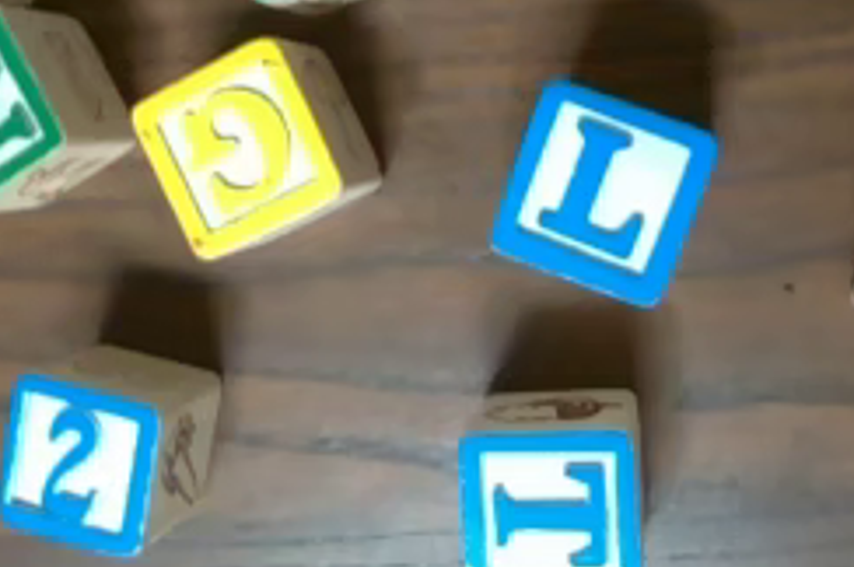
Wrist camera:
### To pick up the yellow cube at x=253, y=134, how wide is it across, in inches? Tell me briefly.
To fit around the yellow cube at x=253, y=134, the fingers should spread 1.5 in.

